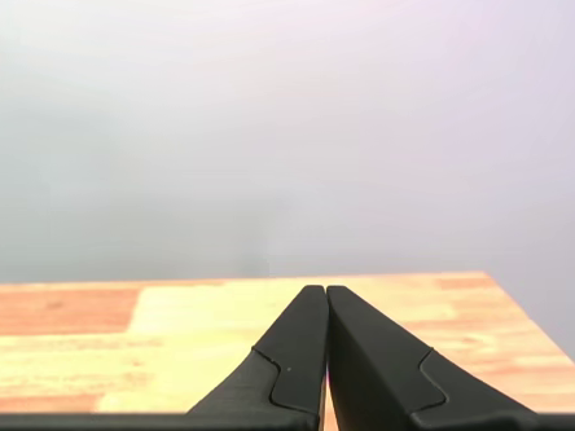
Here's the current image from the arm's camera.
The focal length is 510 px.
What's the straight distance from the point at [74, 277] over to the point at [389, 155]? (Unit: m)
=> 0.709 meters
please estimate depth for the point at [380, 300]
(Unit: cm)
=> 49.5 centimeters
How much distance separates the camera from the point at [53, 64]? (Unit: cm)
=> 92.8 centimeters
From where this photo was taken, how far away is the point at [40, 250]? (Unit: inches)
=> 41.7 inches
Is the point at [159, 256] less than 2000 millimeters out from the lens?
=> yes
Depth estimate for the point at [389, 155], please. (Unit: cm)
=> 103.3 centimeters
